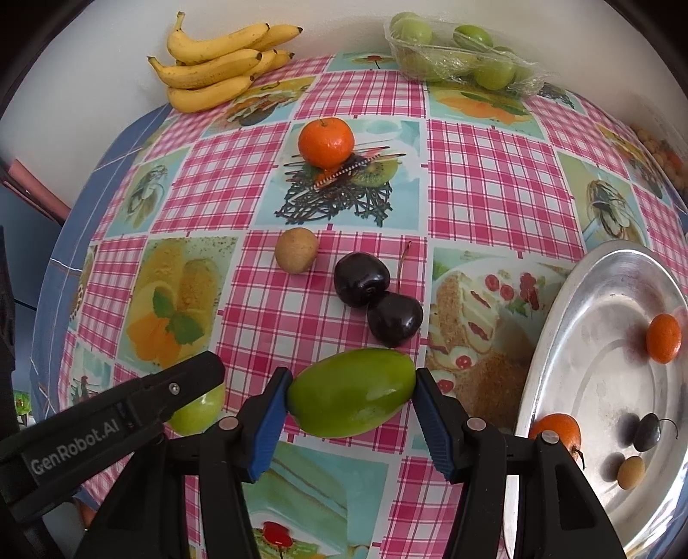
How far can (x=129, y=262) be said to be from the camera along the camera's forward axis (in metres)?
0.195

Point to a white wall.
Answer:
(108,65)

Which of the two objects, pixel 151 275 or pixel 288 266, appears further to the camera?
pixel 151 275

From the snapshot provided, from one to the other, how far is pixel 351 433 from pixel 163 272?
19.2 centimetres

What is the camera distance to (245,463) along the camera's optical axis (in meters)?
0.062

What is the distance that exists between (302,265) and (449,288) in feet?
0.274

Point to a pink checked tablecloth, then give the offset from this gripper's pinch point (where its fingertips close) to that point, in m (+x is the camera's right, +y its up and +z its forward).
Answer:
[473, 172], offset (0.090, 0.132, 0.032)

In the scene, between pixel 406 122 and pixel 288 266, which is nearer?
pixel 288 266

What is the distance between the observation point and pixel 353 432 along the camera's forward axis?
0.328ft

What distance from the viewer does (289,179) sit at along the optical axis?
18.4 centimetres

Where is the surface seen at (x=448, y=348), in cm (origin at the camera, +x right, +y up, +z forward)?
(5.3, -2.5, 13.3)

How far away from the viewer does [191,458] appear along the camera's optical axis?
62mm

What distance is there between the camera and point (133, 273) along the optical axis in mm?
189

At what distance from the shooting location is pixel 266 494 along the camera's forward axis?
0.122 metres

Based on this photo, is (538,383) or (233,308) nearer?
(538,383)

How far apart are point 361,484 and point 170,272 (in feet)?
0.669

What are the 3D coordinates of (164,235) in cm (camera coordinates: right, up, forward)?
(-16.7, 6.1, 19.2)

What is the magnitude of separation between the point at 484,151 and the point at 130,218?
36.6 cm

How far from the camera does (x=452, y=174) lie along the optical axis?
0.535ft
